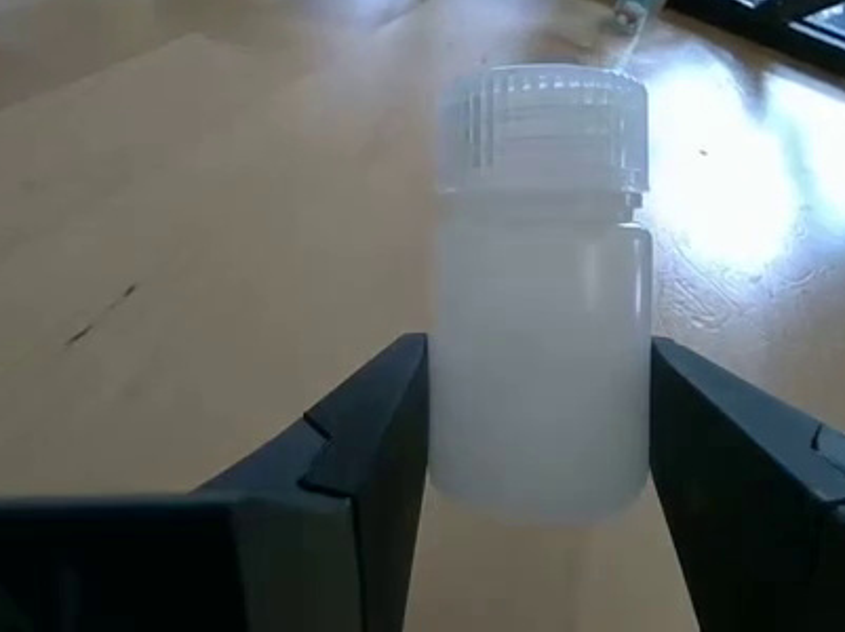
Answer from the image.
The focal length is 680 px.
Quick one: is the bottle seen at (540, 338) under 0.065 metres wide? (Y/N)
Y

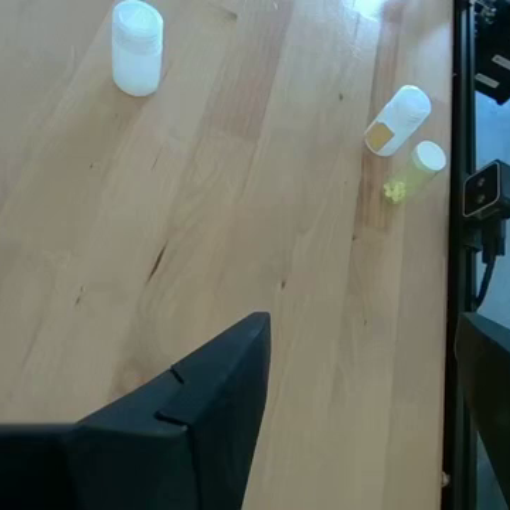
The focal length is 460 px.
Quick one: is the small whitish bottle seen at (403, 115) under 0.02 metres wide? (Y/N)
N

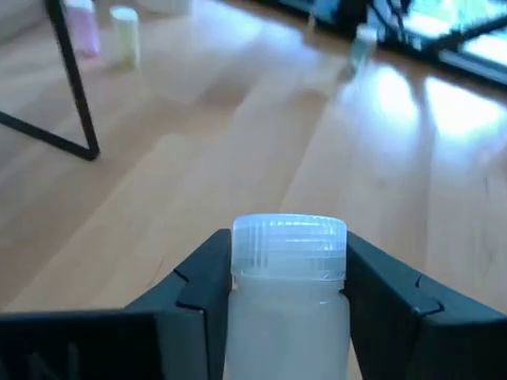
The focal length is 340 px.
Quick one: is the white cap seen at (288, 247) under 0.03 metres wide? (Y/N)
Y

